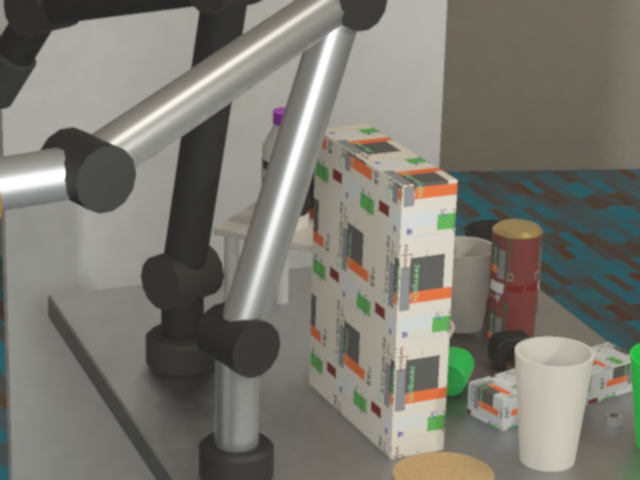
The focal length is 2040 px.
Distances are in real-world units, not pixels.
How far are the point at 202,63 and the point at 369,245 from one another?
1.088 feet

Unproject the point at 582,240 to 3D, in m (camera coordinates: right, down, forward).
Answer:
(0.580, 0.001, 4.501)

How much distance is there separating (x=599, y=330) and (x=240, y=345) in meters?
2.288

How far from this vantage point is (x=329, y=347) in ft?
6.671

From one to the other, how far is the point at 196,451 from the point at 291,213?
0.897 feet

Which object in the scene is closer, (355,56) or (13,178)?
(13,178)

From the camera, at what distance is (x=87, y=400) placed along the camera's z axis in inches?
100.92

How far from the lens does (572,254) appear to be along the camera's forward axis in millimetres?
4415

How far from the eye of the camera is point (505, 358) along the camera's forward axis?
213.5 centimetres

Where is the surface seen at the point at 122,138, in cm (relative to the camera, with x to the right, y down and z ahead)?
(-15.2, -7.8, 156.4)

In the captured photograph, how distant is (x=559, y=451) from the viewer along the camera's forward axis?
1.908 metres

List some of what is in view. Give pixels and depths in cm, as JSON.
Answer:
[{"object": "cup", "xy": [551, 399], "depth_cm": 188.3}, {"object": "box", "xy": [382, 288], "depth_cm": 190.3}]

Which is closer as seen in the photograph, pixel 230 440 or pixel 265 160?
pixel 230 440

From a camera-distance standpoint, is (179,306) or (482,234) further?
(482,234)

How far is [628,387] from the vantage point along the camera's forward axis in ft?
6.861

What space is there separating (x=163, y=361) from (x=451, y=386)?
29.7cm

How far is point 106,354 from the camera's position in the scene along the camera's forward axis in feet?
7.058

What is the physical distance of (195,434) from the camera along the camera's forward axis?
1973 millimetres
